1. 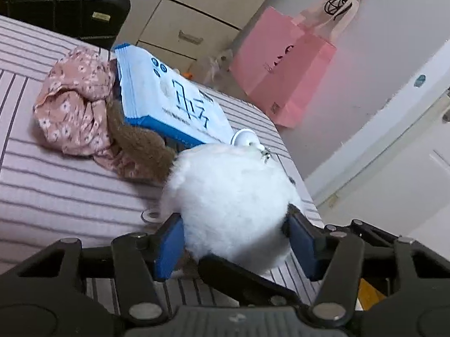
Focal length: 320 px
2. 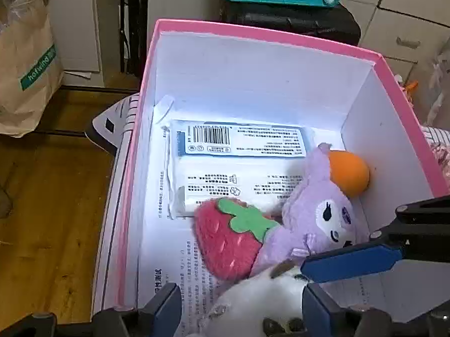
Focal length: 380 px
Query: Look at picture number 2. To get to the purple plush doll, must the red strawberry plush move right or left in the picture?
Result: right
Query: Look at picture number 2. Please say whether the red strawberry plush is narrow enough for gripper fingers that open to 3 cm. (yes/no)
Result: no
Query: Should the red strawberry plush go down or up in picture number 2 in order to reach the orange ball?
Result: up
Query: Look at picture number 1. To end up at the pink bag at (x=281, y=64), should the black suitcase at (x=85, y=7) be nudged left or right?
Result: right
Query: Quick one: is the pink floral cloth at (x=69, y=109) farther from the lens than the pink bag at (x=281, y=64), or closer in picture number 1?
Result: closer
